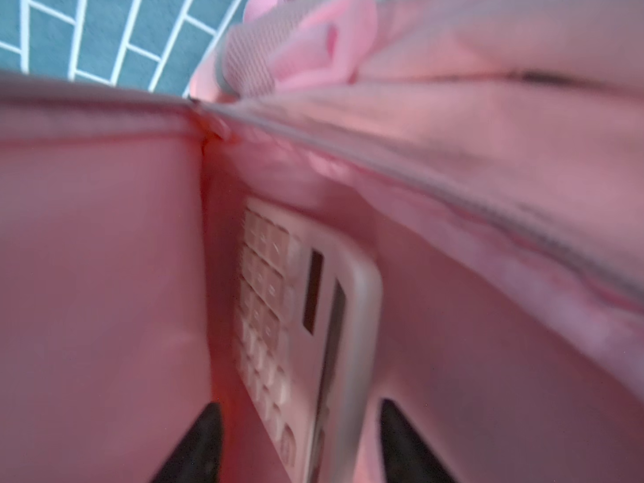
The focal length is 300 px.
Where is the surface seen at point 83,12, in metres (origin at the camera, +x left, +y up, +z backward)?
(0.239, 0.215, -0.283)

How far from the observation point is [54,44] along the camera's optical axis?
0.302 metres

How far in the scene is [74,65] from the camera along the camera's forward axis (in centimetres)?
32.7

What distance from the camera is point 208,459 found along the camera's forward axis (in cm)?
7.5

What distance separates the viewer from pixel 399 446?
0.248ft

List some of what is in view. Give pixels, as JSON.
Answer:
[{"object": "calculator", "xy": [296, 299]}]

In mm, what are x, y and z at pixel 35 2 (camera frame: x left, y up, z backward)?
(274, 214, -265)

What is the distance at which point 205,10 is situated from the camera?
12.26 inches

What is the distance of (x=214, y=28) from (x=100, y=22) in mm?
116

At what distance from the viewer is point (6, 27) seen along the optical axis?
0.910 ft

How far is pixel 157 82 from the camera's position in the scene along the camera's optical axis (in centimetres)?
37.3

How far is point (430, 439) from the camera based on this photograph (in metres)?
0.104
